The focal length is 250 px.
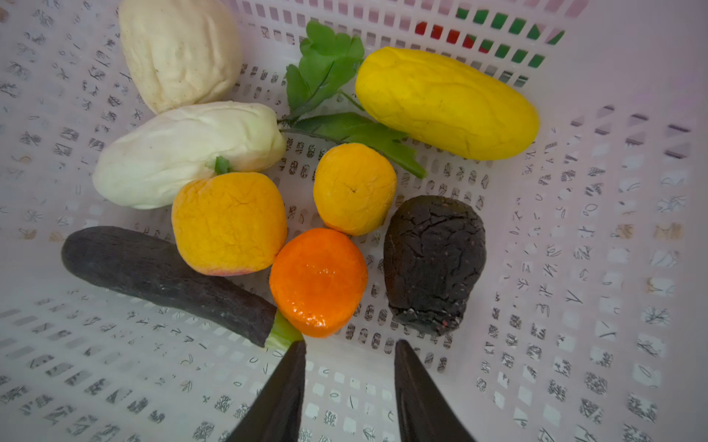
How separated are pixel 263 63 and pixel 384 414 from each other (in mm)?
264

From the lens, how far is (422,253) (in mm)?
129

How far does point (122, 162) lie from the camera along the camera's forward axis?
0.474 feet

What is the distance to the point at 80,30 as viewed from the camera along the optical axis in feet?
0.520

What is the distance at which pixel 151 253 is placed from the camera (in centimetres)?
15.7

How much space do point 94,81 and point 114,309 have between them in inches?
5.73

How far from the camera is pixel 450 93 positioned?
0.143 m

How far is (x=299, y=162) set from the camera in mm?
195

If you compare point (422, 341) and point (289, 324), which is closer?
point (289, 324)

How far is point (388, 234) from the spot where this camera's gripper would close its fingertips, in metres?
0.070

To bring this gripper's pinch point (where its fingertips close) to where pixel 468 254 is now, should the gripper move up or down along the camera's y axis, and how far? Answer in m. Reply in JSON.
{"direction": "up", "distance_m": 0.032}

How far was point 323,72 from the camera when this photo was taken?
17.8cm

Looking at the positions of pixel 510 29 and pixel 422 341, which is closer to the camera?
pixel 510 29

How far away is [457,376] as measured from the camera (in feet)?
0.569

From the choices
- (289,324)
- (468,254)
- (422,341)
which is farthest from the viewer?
(422,341)

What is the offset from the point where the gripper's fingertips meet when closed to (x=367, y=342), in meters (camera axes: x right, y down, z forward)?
(0.014, 0.036, 0.084)

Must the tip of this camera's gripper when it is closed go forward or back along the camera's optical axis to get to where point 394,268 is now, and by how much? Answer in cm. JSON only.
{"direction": "forward", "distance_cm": 4.3}

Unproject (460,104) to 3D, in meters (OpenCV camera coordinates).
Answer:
(0.064, -0.060, 0.144)

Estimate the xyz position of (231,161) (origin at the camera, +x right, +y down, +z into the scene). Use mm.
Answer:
(-74, -31, 156)

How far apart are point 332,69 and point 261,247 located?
0.405ft

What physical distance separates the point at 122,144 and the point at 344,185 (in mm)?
135

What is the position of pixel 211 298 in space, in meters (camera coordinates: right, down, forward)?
(-0.083, 0.047, 0.148)

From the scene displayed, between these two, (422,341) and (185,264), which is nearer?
(185,264)

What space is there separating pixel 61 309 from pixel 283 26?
22.3 cm

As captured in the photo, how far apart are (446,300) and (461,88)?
0.364ft

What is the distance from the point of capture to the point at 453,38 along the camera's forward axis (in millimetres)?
157

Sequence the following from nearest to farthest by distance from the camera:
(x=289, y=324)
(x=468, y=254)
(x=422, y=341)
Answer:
(x=468, y=254)
(x=289, y=324)
(x=422, y=341)
